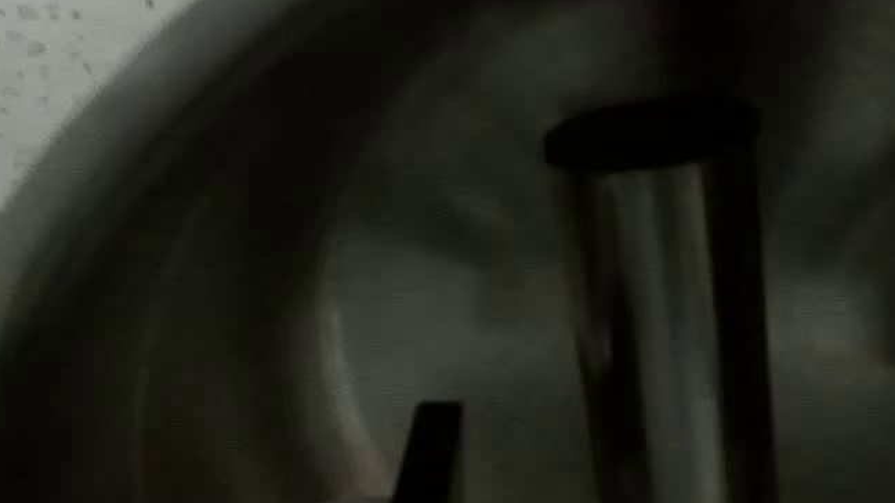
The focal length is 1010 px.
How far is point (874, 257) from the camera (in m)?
0.176
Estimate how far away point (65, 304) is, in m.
0.091
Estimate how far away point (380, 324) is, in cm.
18.6
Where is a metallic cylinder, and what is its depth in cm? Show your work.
Pixel: (684, 384)
Endpoints: (579, 359), (766, 348)
Size in pixels = √((766 − 579)² + (359 − 348)²) = 187 px
Real size ≈ 3.0 cm
Distance = focal length × real size / size in pixels = 1010 × 3.0 / 187 = 16.2 cm
